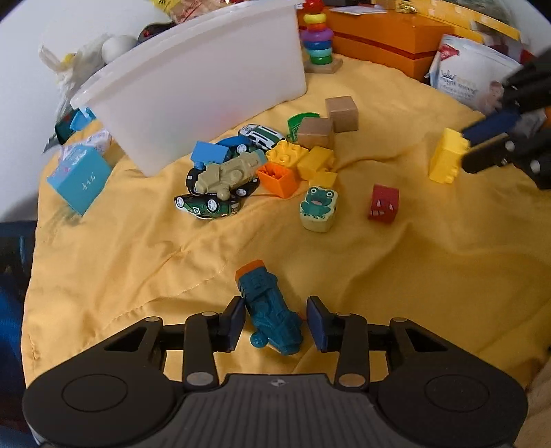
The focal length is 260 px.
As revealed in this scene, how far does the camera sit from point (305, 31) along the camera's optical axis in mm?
291

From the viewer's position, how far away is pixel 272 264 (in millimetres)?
187

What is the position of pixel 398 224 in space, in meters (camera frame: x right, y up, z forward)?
(0.092, 0.016, 0.176)

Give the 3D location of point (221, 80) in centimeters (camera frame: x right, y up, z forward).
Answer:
(-5.7, 17.7, 23.0)

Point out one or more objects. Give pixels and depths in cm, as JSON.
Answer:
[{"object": "frog block", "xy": [316, 208], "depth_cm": 18.6}, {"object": "yellow cloth", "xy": [113, 261], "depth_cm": 21.2}, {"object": "red block", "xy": [384, 203], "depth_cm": 17.2}, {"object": "white bin", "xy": [207, 78], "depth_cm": 22.1}]

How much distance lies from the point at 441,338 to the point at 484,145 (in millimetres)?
144

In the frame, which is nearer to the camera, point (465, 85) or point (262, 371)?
point (262, 371)

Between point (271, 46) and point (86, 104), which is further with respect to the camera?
point (271, 46)

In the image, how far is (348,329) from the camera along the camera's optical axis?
9.0cm

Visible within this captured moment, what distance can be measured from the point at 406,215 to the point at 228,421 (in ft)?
0.600

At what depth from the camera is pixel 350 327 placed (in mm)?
92

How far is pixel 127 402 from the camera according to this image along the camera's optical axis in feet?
0.145

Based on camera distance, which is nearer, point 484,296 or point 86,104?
point 484,296

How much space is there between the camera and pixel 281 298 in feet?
0.518

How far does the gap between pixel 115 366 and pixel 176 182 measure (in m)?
0.223

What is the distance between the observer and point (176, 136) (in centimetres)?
25.3

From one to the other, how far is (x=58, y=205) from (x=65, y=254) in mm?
136

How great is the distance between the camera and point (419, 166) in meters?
0.199
